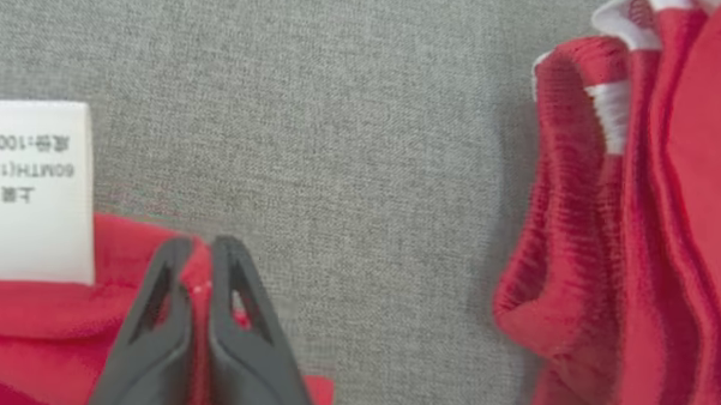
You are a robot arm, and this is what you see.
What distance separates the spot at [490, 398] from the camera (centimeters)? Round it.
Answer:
About 17 centimeters.
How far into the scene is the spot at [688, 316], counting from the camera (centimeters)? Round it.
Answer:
It's 14 centimeters away.
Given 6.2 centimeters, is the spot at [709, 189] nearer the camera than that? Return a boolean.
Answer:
False
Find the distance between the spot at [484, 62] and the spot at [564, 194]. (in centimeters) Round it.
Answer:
It comes to 6 centimeters.
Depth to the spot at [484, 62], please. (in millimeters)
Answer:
About 202 millimeters from the camera.
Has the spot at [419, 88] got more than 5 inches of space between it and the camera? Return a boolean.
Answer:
True
